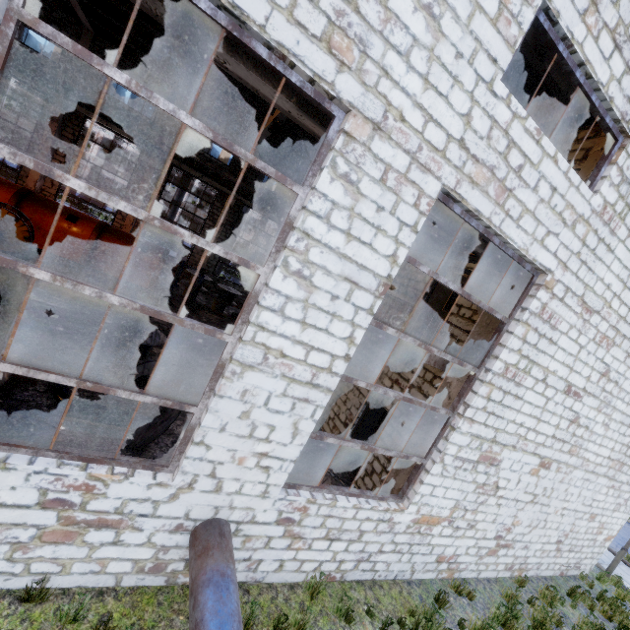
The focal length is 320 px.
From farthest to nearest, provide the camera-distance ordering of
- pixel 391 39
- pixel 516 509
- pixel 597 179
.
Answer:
pixel 516 509 → pixel 597 179 → pixel 391 39

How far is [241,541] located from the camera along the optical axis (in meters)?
4.95

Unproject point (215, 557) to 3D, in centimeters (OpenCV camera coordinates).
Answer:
(-130, 315, 409)

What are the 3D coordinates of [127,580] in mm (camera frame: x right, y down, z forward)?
(-2630, 3721, 4418)

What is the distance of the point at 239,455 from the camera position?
4.44 metres

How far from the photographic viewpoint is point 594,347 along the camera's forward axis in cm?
679

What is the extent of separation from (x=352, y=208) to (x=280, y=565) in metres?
5.93

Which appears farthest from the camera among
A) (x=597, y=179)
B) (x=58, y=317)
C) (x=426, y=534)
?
(x=58, y=317)

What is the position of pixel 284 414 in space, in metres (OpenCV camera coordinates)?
(-0.43, 1.43, 4.50)

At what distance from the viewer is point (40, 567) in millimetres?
3916

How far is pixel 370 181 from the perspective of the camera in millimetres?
3895

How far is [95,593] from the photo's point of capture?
4219 millimetres

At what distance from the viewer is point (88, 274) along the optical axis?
45.1 ft

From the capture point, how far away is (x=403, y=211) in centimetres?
418

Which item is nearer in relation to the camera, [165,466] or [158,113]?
[165,466]

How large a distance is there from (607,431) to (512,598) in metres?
4.77

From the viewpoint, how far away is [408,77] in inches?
144

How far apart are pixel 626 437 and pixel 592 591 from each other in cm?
572

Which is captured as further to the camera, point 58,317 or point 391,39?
point 58,317

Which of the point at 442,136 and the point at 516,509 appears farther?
the point at 516,509

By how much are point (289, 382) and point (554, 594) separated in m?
11.2

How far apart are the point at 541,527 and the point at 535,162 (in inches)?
369

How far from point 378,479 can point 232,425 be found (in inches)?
213
